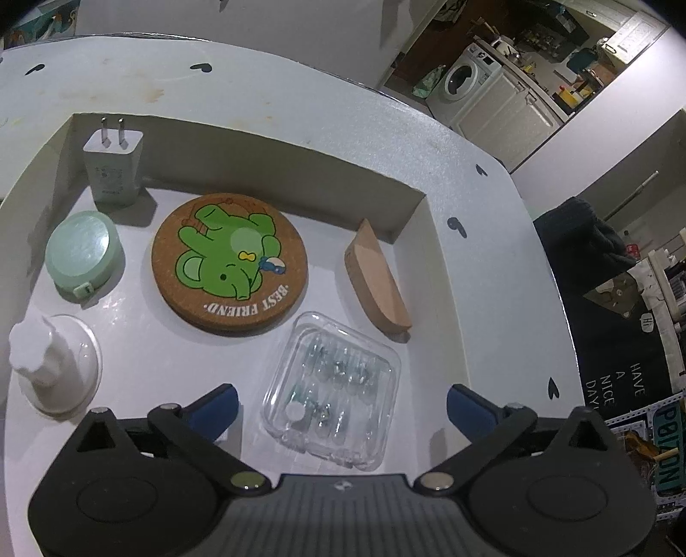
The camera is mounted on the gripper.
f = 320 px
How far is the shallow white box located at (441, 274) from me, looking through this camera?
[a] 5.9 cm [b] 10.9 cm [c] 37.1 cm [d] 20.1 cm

[d]

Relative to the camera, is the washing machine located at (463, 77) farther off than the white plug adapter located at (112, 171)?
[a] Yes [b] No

[a]

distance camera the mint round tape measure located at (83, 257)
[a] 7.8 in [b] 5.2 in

[b]

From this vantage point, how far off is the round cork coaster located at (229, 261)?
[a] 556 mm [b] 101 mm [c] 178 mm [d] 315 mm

[c]

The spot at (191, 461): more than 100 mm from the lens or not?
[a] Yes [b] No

[b]

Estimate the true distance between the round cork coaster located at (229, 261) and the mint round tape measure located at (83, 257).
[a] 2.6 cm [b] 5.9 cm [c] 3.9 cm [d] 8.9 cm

[d]

